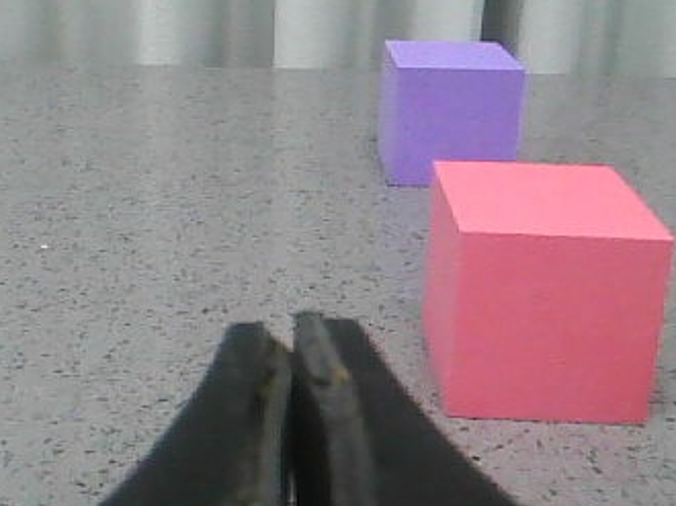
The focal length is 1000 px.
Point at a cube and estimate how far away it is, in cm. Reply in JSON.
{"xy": [547, 255], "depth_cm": 28.3}
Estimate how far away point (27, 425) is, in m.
0.29
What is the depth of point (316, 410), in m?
0.10
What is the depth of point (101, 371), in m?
0.32
